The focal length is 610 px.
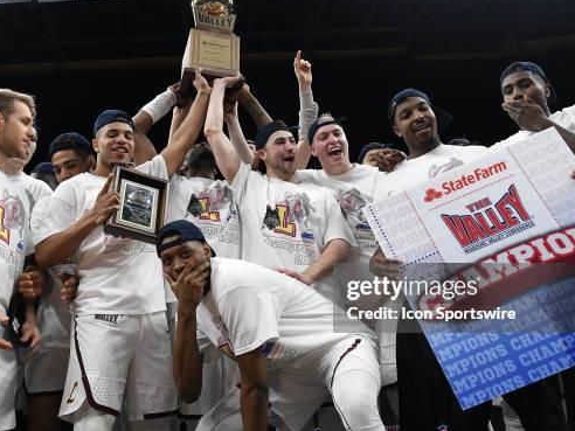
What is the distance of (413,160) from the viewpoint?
10.1ft

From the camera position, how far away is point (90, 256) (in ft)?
8.97

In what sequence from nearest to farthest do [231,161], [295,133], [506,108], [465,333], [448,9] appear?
[465,333] → [506,108] → [231,161] → [295,133] → [448,9]

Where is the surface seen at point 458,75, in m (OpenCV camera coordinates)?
(3.21, -2.63, 11.51)

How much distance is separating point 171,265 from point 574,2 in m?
11.0

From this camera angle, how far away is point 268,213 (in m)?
3.13

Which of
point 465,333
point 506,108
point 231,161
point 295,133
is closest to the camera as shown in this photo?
point 465,333

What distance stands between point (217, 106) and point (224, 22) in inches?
26.7

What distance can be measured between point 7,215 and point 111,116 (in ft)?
2.53

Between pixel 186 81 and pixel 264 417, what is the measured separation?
206cm

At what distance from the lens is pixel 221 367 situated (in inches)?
115

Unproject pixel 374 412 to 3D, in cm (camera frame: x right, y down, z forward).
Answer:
(31, 70, 218)

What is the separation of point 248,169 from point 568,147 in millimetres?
1604

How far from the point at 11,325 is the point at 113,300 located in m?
0.42

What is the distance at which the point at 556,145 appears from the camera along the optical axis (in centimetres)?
237

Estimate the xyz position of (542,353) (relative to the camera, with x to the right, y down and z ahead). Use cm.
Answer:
(88, 48, 215)

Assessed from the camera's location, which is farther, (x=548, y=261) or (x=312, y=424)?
(x=312, y=424)

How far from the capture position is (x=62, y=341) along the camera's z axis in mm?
2795

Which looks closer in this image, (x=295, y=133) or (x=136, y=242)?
(x=136, y=242)

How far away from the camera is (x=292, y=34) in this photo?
10543 mm

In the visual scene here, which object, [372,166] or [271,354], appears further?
[372,166]

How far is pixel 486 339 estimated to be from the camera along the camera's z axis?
2.20 meters

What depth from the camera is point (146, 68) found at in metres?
10.9
